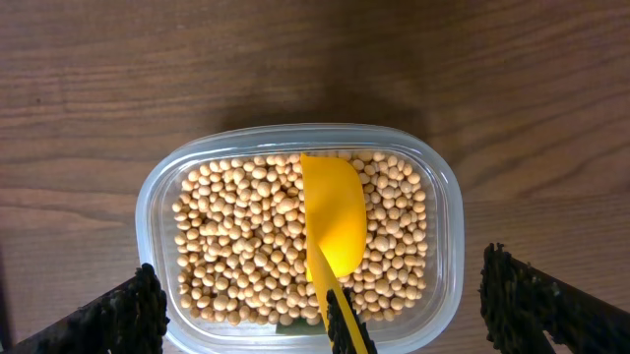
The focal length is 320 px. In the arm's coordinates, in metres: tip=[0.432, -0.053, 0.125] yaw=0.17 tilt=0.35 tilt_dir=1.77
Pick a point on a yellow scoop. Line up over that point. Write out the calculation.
Yellow scoop: at (333, 190)
Going straight down, the gripper lands at: (313, 243)
Offset right in the picture ≈ 0.009 m
Offset up in the picture ≈ 0.024 m
Picture right, in the arm's axes = (cos(yaw), sin(yaw)) = (cos(0.17), sin(0.17)) = (0.986, 0.169)
Picture up, in the arm's axes = (-sin(yaw), cos(yaw)) = (-0.169, 0.986)
Move = offset right × picture right + offset up × picture up = 0.009 × (0.986, 0.169) + 0.024 × (-0.169, 0.986) = (0.005, 0.025) m
Goal = tip + move = (0.432, -0.053) + (0.005, 0.025) = (0.437, -0.028) m
Length of the move = √(0.005² + 0.025²) = 0.025 m
Lined up before the move (within 0.02 m)? 0.025 ≥ 0.02, so no
